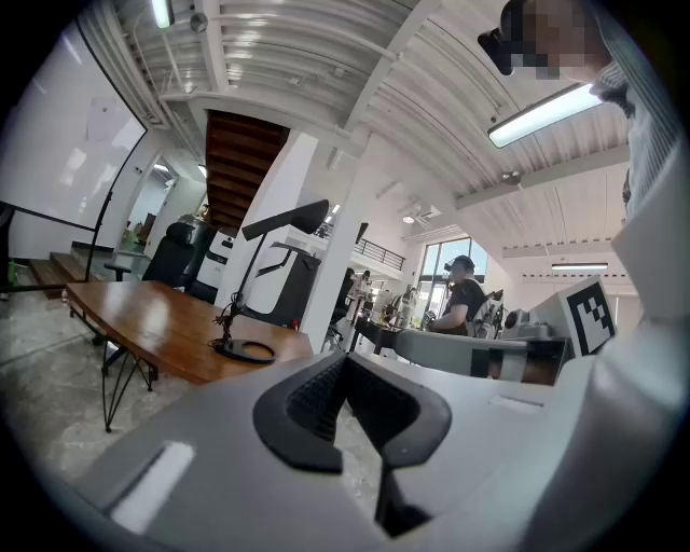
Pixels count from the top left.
Query: What is the distance between the camera and pixel 271,140 (m)? Leave out the unit.
Result: 1.84
Query: What is the distance between the camera and pixel 209,293 (m)? Leave out the unit.
Result: 1.78
Query: What is the distance between the camera and pixel 256,173 (m)? Leave out the unit.
Result: 2.22
Query: What is the distance between the camera and pixel 230,162 (m)? Leave out the unit.
Result: 2.03
Query: What is the distance between the camera and pixel 233,194 (m)? Leave out the unit.
Result: 2.52
